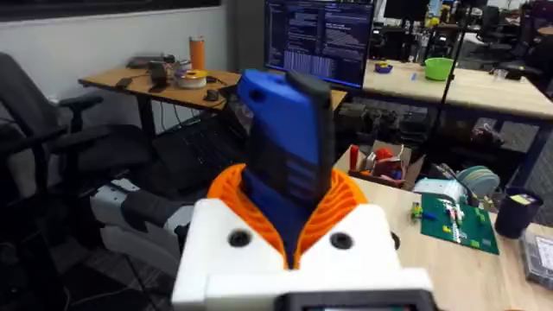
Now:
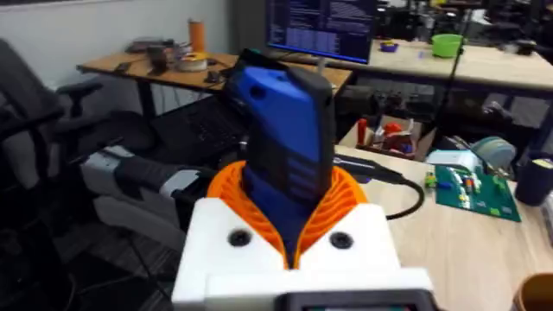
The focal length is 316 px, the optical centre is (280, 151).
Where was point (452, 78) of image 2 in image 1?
[443, 102]
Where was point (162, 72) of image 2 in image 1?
[163, 89]
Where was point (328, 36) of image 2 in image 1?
[324, 61]
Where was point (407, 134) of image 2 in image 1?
[397, 160]
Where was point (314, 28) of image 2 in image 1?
[311, 53]
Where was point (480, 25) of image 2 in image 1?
[473, 44]
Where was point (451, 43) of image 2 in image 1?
[443, 67]
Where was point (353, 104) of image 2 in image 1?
[349, 120]
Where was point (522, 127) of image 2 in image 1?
[510, 151]
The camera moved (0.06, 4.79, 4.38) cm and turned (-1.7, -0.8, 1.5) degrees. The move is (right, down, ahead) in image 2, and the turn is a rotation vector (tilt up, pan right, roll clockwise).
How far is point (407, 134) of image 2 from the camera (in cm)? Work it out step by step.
Same point in image 1: (397, 160)
Lens distortion: small
Without the rotation = (397, 160) rotated by (1.7, 0.8, -1.5) degrees = (402, 148)
Shift in y = 148 - 134 = 14 px
Pixels from centre = 148 - 151 = -3 px
Depth = (focal length * move down - pixels from centre * move ahead) / shift = (316 * 4.79 - (-3) * 4.38) / 14 = (1513.64 - (-13.14)) / 14 = 1526.78 / 14 = 109.1 cm
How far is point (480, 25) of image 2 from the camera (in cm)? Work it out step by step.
Same point in image 1: (473, 44)
Lens distortion: small
Without the rotation = (473, 44) rotated by (1.7, 0.8, -1.5) degrees = (478, 27)
Shift in x = 478 - 480 = -2 px, too small to triangulate
Depth by eye ≈ 636.3 cm
